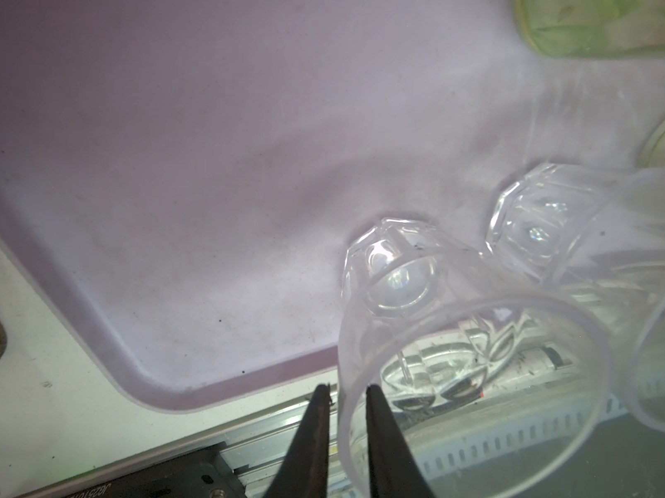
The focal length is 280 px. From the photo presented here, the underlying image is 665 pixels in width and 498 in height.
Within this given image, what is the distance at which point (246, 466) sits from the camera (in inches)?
8.77

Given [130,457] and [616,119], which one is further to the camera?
[130,457]

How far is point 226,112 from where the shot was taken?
0.410 feet

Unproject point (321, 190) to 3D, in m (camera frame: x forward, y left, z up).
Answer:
(0.141, 0.005, 0.028)

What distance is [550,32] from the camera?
106 mm

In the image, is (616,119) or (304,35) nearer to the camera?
(304,35)

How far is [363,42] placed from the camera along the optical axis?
0.384ft

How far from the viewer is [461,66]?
0.123 metres

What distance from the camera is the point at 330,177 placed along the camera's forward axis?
13.8 centimetres

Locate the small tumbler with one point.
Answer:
(420, 302)

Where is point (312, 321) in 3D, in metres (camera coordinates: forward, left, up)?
(0.171, 0.012, -0.041)

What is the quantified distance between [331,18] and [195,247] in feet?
0.387

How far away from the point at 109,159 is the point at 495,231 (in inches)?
7.74

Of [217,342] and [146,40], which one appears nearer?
[146,40]

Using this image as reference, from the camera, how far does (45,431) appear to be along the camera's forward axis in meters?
0.192

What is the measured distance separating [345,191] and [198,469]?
21.4 centimetres

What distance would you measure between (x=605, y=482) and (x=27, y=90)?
19.88 inches

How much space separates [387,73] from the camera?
0.122 m

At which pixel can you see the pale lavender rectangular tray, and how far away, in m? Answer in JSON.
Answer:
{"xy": [119, 173], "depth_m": 0.132}
